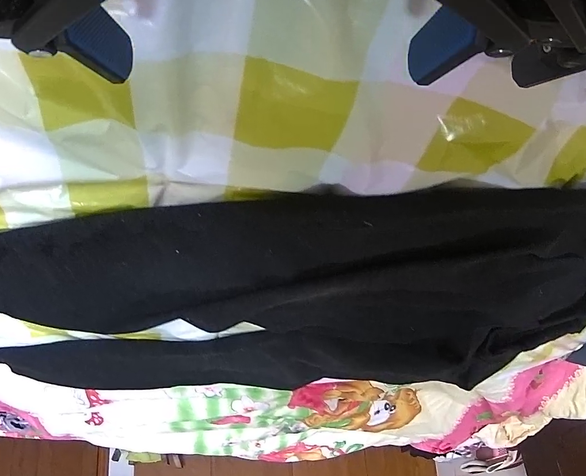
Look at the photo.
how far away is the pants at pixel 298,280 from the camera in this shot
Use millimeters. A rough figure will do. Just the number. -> 338
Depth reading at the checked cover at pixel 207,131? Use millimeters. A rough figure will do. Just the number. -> 220
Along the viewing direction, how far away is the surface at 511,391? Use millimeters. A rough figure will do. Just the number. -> 765
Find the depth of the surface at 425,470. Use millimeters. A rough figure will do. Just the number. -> 2115
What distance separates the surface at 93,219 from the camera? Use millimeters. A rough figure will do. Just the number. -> 274
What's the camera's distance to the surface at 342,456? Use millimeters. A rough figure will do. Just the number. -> 2100
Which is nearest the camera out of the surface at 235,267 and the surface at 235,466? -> surface at 235,267
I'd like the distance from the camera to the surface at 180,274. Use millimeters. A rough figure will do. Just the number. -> 328
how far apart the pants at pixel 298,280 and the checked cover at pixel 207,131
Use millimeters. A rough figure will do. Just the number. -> 156
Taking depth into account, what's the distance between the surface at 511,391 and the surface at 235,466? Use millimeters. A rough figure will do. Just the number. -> 1637
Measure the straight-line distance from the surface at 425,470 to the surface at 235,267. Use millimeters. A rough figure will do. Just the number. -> 2348
